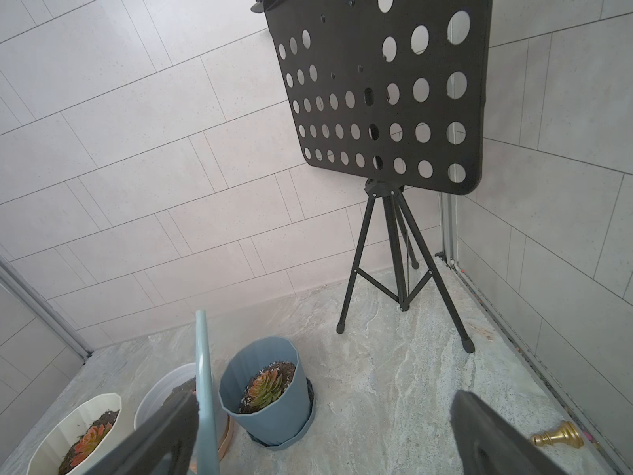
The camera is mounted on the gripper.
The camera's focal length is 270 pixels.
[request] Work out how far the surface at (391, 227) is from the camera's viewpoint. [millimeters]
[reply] 506 millimeters
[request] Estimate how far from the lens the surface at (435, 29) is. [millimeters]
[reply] 265 millimeters
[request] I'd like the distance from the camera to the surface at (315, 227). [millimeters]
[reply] 723 millimeters
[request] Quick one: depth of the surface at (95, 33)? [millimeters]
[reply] 550 millimeters
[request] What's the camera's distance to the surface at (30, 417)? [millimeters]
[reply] 681 millimeters
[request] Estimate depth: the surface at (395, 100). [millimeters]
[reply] 345 millimeters
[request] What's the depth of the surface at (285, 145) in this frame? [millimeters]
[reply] 637 millimeters
